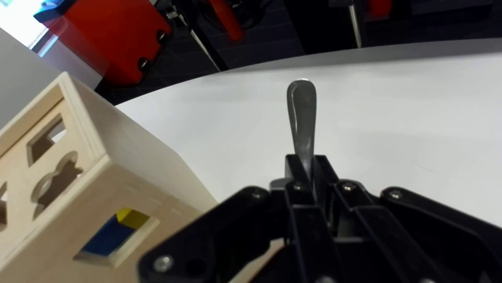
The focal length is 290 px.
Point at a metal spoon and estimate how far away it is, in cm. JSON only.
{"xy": [302, 95], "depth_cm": 17.5}
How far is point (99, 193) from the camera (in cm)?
14.0
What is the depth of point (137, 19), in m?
1.872
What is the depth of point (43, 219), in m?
0.134
